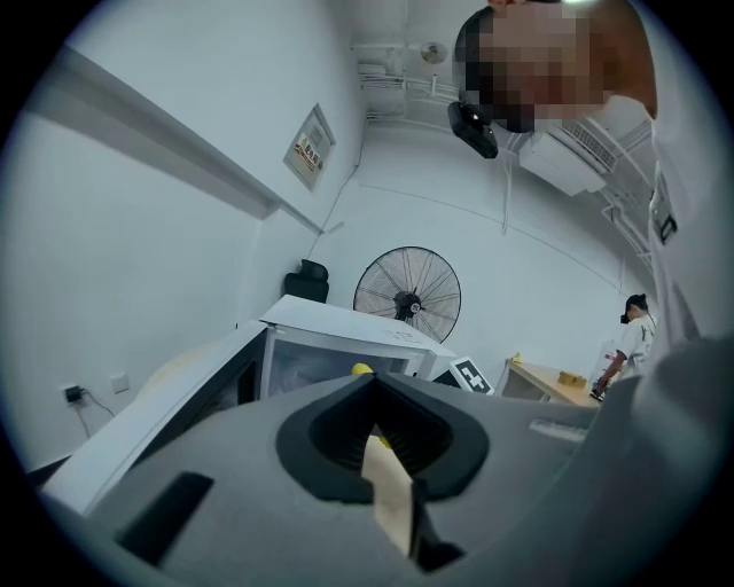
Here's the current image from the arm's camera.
which one is more distant the spot at pixel (487,364) or the spot at pixel (264,374)
Answer in a sentence.
As for the spot at pixel (487,364) and the spot at pixel (264,374), the farther away is the spot at pixel (487,364).
Distance of the pedestal fan near (408,296) from camera < 0.6 metres? True or false?
false
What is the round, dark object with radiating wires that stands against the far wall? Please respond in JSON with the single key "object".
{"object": "fan"}
If I'm looking through this camera, how far away is the spot at pixel (323,281)? Give it in meters. Answer in a sentence.
The camera is separated from the spot at pixel (323,281) by 1.61 metres.
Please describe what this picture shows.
A fisheye view from a gripper with black jaws shows a white-walled room containing a white box-like appliance, a large fan, a wooden table and two people, one of whom is close to the camera with a blurred face.
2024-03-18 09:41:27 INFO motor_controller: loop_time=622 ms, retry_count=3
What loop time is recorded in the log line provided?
622 ms
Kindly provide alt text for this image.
Fisheye view past black gripper jaws into a white room with people and equipment.
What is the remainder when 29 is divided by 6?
The remainder is 5.
